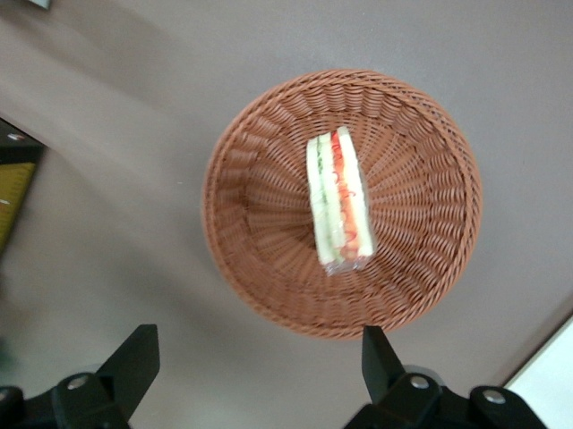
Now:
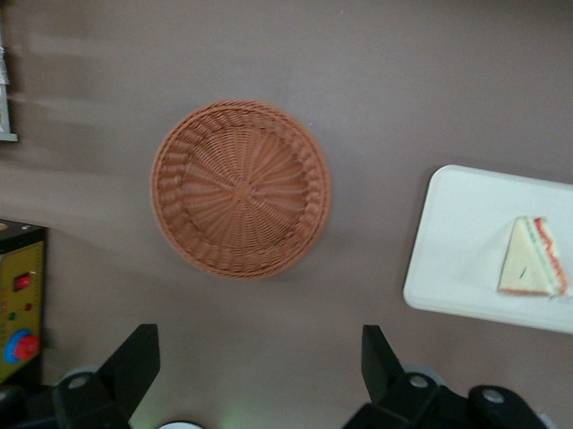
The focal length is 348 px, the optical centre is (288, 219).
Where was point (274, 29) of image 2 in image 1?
out of view
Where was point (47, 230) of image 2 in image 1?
[45, 150]
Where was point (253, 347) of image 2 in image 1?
[255, 400]
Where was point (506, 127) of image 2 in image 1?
out of view
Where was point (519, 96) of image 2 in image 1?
out of view
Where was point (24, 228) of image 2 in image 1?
[13, 137]
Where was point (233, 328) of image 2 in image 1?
[239, 369]
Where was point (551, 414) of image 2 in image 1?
out of view
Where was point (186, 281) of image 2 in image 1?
[204, 290]
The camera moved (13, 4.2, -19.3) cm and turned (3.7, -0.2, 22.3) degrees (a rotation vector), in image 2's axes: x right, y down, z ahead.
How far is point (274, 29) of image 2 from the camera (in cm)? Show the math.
Match in image 1: out of view, so can't triangulate
Depth by eye: about 56.6 cm
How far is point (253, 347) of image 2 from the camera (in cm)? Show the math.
Match in image 1: (255, 400)
Lens distortion: small
Corrected for the turn = (255, 400) rotated by (-3.7, 0.2, -22.3) degrees = (333, 428)
Parallax in y = 428 - 347 = 81 px
Pixels from centre = 428 - 219 = 209 px
Depth = (focal length * move down - pixels from centre * move ahead) / parallax = (348 * 4.2 - 209 * (-19.3)) / 81 = (1461.6 - (-4033.7)) / 81 = 5495.3 / 81 = 67.8 cm
